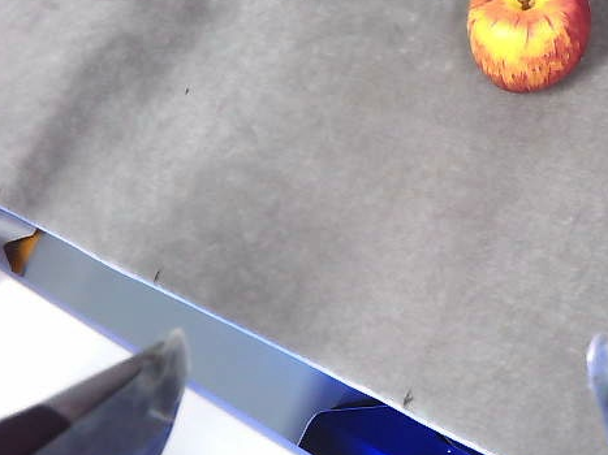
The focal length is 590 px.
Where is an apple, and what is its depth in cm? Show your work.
Position in the image: (529, 17)
Edges: (468, 31), (590, 10)
Size in the image = sqrt((590 - 468)**2 + (31 - 10)**2) = 124 px
Real size ~ 6.6 cm
Depth = focal length * real size / size in the image = 590 * 6.6 / 124 = 31.4 cm
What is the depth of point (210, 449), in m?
0.373
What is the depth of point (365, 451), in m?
0.965
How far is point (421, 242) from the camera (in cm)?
36.7
